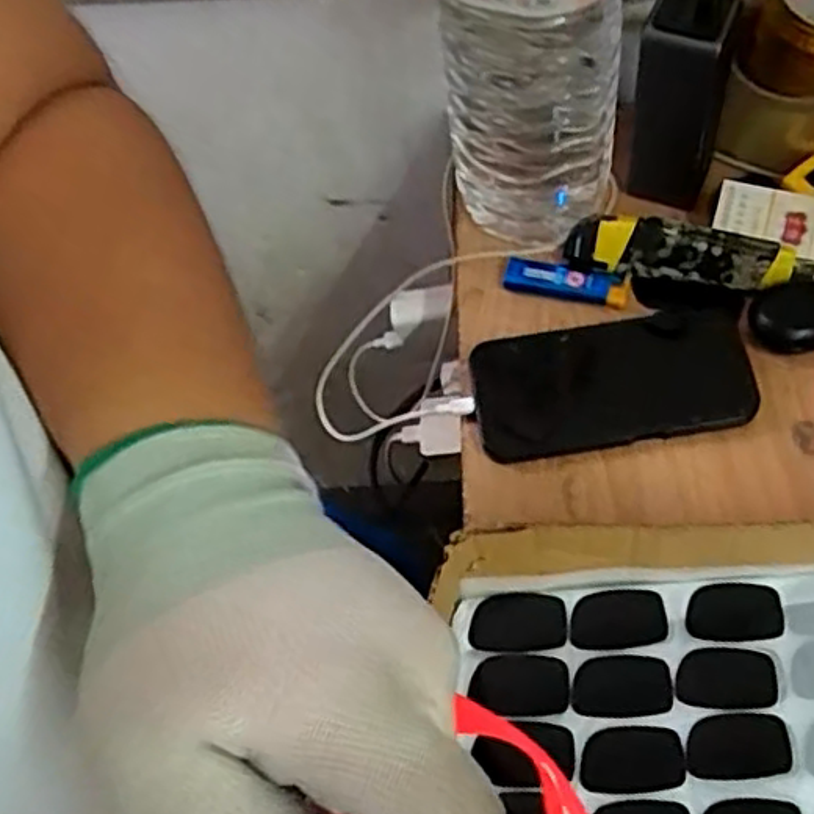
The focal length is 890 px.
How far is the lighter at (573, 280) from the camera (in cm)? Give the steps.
Opposite edges: (502, 273), (628, 292)
Real size ≈ 8.1 cm
Size in pixels = √((628 - 502)² + (292 - 273)²) = 127 px
Depth = focal length · real size / size in pixels = 890 · 8.1 / 127 = 56.8 cm
